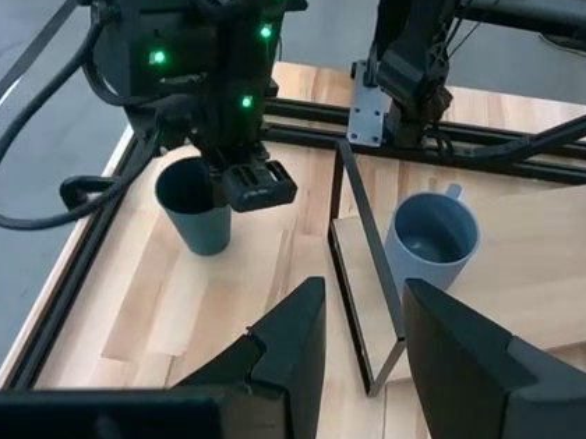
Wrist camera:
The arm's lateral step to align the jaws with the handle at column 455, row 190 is 12.8 centimeters right.
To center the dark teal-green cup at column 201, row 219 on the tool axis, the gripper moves 14.1 centimeters left and 10.8 centimeters down.
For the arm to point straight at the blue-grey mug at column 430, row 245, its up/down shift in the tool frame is 14.7 centimeters down.
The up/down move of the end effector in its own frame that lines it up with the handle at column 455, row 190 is 8.1 centimeters down.
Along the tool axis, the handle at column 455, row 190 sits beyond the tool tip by 36.7 centimeters.
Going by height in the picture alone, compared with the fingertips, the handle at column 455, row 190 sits higher.
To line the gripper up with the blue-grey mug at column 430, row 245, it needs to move 10.7 centimeters right.
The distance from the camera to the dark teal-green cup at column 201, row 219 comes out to 47.5 centimeters.
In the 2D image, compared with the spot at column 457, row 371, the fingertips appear higher.
